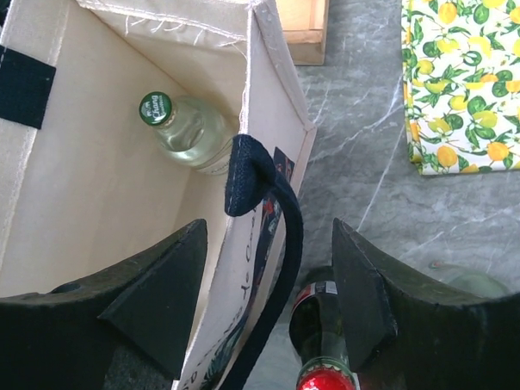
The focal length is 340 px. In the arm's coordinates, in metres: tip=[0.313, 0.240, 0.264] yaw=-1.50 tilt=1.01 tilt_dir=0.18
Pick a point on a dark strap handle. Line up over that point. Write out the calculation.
Dark strap handle: at (254, 177)
Going straight down, the gripper lands at: (315, 230)
Error right in the image ≈ -0.004 m
Error up in the image ≈ 0.021 m
Image right, in the arm's axes = (cos(yaw), sin(yaw)) = (cos(-1.50), sin(-1.50)) = (0.071, -0.997)
Image up, in the arm's axes = (-sin(yaw), cos(yaw)) = (0.997, 0.071)
Move = error right × image right + error up × image up = -0.004 × (0.071, -0.997) + 0.021 × (0.997, 0.071) = (0.021, 0.005) m
Goal = tip + move = (0.313, 0.240) + (0.021, 0.005) = (0.334, 0.245) m
Distance to move = √(0.021² + 0.005²) = 0.022 m
Lined up to begin with (within 0.02 m)? 0.022 ≥ 0.02, so no
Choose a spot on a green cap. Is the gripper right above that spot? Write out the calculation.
Green cap: at (155, 108)
Going straight down, the gripper lands at: (315, 230)
Error right in the image ≈ -0.106 m
Error up in the image ≈ 0.091 m
Image right, in the arm's axes = (cos(yaw), sin(yaw)) = (cos(-1.50), sin(-1.50)) = (0.071, -0.997)
Image up, in the arm's axes = (-sin(yaw), cos(yaw)) = (0.997, 0.071)
Move = error right × image right + error up × image up = -0.106 × (0.071, -0.997) + 0.091 × (0.997, 0.071) = (0.083, 0.112) m
Goal = tip + move = (0.313, 0.240) + (0.083, 0.112) = (0.396, 0.352) m
Distance to move = √(0.083² + 0.112²) = 0.139 m
Lined up (within 0.02 m)? 0.139 ≥ 0.02, so no
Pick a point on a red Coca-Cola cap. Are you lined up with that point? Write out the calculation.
Red Coca-Cola cap: at (323, 381)
Going straight down, the gripper lands at: (315, 230)
Error right in the image ≈ 0.022 m
Error up in the image ≈ -0.070 m
Image right, in the arm's axes = (cos(yaw), sin(yaw)) = (cos(-1.50), sin(-1.50)) = (0.071, -0.997)
Image up, in the arm's axes = (-sin(yaw), cos(yaw)) = (0.997, 0.071)
Move = error right × image right + error up × image up = 0.022 × (0.071, -0.997) + (-0.070) × (0.997, 0.071) = (-0.068, -0.027) m
Goal = tip + move = (0.313, 0.240) + (-0.068, -0.027) = (0.245, 0.213) m
Distance to move = √((-0.068)² + (-0.027)²) = 0.073 m
Lined up (within 0.02 m)? 0.073 ≥ 0.02, so no
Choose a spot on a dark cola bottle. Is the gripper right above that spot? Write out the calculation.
Dark cola bottle: at (316, 330)
Going straight down, the gripper lands at: (315, 230)
Error right in the image ≈ 0.015 m
Error up in the image ≈ -0.061 m
Image right, in the arm's axes = (cos(yaw), sin(yaw)) = (cos(-1.50), sin(-1.50)) = (0.071, -0.997)
Image up, in the arm's axes = (-sin(yaw), cos(yaw)) = (0.997, 0.071)
Move = error right × image right + error up × image up = 0.015 × (0.071, -0.997) + (-0.061) × (0.997, 0.071) = (-0.060, -0.019) m
Goal = tip + move = (0.313, 0.240) + (-0.060, -0.019) = (0.253, 0.221) m
Distance to move = √((-0.060)² + (-0.019)²) = 0.063 m
Lined up (within 0.02 m)? 0.063 ≥ 0.02, so no
